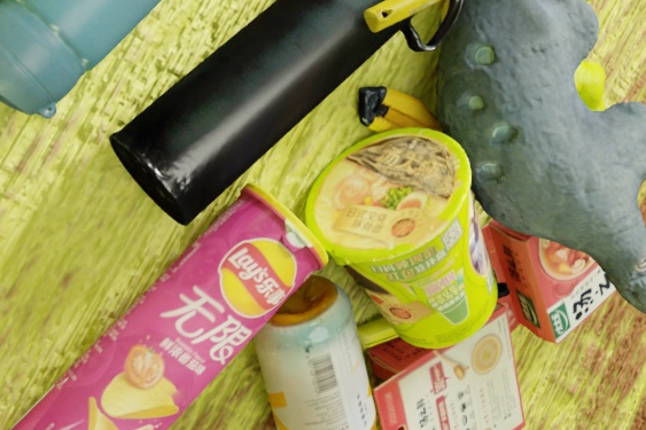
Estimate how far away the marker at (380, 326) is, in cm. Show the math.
Edge pixels: (359, 336), (510, 291)
Physical span parallel to the image plane ≈ 11.4 cm
Apparent span = √((510 − 359)² + (336 − 291)²) = 158 px
Focal length ≈ 1050 px
Distance from the camera = focal length × physical span / apparent span = 1050 × 11.4 / 158 = 75.8 cm
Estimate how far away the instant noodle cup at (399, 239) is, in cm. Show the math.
Edge pixels: (349, 147), (487, 320)
Physical span parallel to the image plane ≈ 14.9 cm
Apparent span = √((487 − 349)² + (320 − 147)²) = 221 px
Distance from the camera = focal length × physical span / apparent span = 1050 × 14.9 / 221 = 70.8 cm
